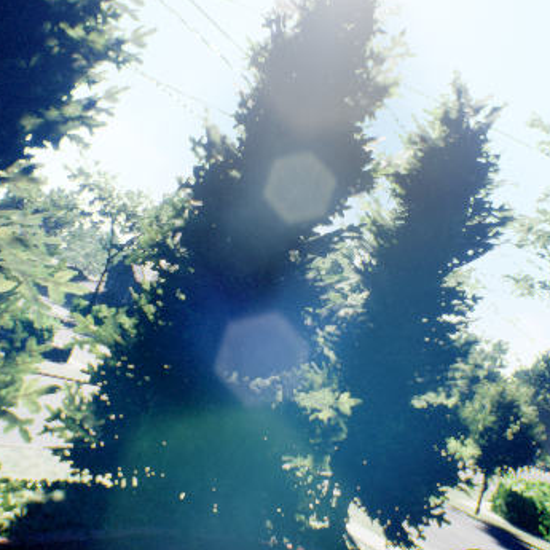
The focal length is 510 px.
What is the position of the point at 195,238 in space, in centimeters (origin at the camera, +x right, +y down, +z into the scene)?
(-125, -59, 815)

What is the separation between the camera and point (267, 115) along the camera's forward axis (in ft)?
27.7

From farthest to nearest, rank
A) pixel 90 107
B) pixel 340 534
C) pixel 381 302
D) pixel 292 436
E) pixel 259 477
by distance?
pixel 381 302
pixel 340 534
pixel 259 477
pixel 292 436
pixel 90 107

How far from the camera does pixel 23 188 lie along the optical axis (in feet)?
17.1

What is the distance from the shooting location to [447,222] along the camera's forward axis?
11871mm

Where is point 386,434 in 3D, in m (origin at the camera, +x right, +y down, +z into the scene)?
(2.36, 3.33, 10.76)

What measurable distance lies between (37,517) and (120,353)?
3323 mm

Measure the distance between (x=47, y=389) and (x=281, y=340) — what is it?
339 cm

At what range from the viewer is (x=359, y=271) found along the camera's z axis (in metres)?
13.0

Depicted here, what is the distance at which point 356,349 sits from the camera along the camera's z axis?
1213 centimetres

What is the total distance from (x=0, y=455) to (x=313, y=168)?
8538 mm

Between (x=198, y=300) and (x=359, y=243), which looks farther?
(x=359, y=243)

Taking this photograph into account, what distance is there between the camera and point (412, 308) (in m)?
13.1

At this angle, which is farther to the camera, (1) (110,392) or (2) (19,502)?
(1) (110,392)

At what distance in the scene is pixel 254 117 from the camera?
27.4 ft

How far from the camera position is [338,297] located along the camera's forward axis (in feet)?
46.6

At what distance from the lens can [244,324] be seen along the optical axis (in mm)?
8137

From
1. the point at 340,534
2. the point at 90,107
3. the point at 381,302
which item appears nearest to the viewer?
the point at 90,107

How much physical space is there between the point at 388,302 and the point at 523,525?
19162 millimetres

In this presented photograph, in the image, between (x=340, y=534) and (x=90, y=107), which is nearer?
(x=90, y=107)

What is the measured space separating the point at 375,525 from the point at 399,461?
4037 millimetres

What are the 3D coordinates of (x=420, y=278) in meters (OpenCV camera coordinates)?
(3.71, 0.07, 12.90)

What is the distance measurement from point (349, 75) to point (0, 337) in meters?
20.3
